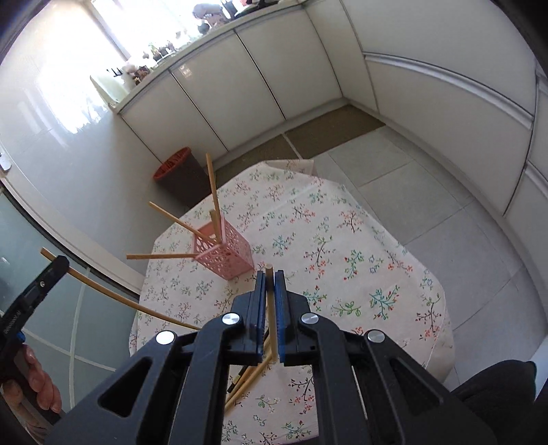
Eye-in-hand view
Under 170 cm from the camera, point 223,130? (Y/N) Y
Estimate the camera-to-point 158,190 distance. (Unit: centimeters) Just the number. 105.3
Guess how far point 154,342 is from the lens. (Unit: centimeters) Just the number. 6.2
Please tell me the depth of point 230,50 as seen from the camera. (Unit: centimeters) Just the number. 78.9
